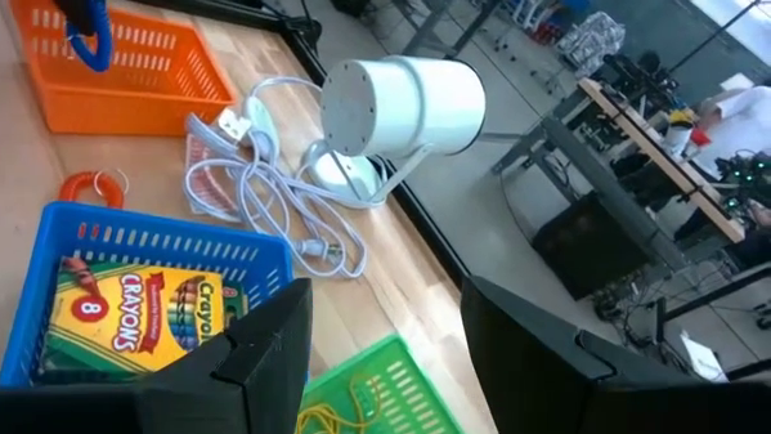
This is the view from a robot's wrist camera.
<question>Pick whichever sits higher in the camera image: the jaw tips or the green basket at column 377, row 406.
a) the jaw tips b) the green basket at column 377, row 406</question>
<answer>a</answer>
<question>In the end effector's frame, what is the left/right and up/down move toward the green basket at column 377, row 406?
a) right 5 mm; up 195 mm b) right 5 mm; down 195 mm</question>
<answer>b</answer>
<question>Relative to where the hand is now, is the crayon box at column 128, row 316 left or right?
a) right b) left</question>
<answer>b</answer>
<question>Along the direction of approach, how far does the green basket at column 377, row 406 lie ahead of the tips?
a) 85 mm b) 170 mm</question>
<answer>b</answer>
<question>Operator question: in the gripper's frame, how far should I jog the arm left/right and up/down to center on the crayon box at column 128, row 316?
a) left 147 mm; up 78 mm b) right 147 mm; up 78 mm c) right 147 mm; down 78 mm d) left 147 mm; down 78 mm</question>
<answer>d</answer>
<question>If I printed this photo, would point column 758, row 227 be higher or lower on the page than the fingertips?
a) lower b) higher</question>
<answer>b</answer>
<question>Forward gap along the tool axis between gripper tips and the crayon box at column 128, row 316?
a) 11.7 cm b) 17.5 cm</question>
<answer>a</answer>
